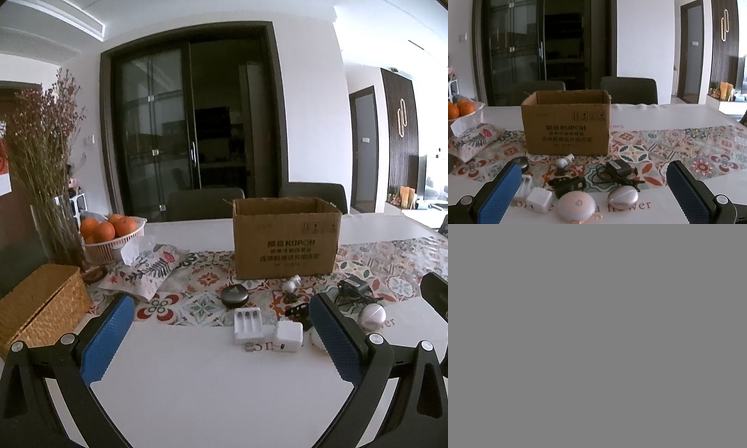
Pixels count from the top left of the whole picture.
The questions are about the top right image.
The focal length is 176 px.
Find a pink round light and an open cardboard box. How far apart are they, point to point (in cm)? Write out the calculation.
Pink round light: at (575, 206), depth ≈ 27.8 cm
Open cardboard box: at (566, 125), depth ≈ 43.9 cm
Offset across the image ≈ 13.6 cm
Depth offset = 43.9 − 27.8 = 16.1 cm
Total distance = √(offset across the image² + depth offset²) = √(13.6² + 16.1²) = 21.1 cm
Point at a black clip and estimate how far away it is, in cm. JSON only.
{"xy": [569, 184], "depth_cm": 34.0}
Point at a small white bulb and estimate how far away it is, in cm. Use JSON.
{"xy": [564, 161], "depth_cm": 42.2}
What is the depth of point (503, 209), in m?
0.077
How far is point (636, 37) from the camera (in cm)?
153.8
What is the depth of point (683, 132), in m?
0.594
